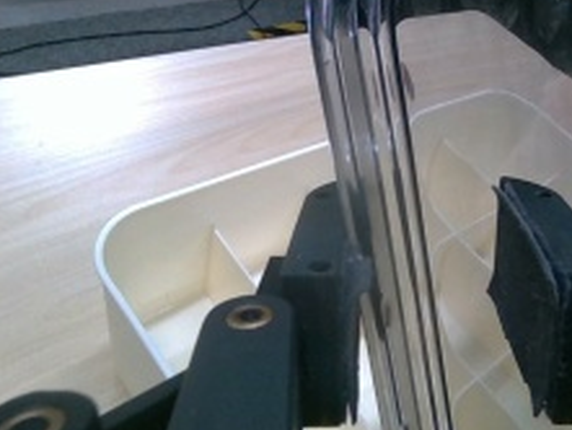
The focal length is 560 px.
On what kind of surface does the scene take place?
The scene takes place on a light wood-grain tabletop.
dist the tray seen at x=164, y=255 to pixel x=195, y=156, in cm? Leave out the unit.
12.3
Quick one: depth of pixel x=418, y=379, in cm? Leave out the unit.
8.7
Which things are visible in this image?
Visible are a black gripper, clear glossy strips, a cream-coloured divided container, a wood-grain table and a dark cable in the background.
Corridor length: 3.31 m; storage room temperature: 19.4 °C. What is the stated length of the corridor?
3.31 m
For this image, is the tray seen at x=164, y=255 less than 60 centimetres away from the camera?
yes
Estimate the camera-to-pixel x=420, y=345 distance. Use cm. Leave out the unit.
8.7
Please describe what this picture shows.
A black gripper is positioned over a cream-coloured compartmented container, with clear, glossy strips standing upright between its jaws.
